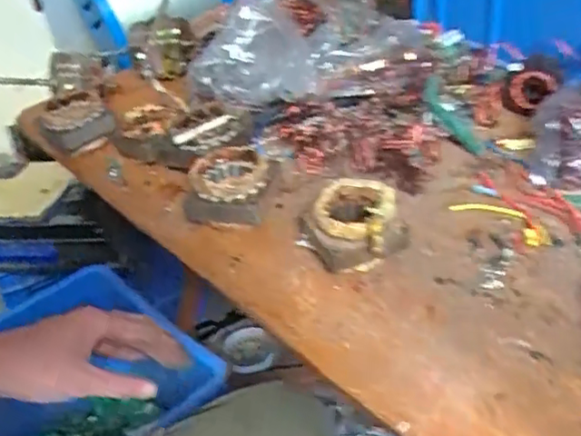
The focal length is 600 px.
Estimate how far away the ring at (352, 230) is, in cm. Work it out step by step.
Edges: (296, 241), (409, 241)
Real span ~ 9.7 cm
Span in the image = 409 - 296 = 113 px
Depth = focal length * real span / span in the image = 600 * 9.7 / 113 = 51.5 cm
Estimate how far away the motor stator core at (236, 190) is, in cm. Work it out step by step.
Edges: (188, 171), (279, 171)
Real span ~ 8.7 cm
Span in the image = 279 - 188 = 91 px
Depth = focal length * real span / span in the image = 600 * 8.7 / 91 = 57.4 cm
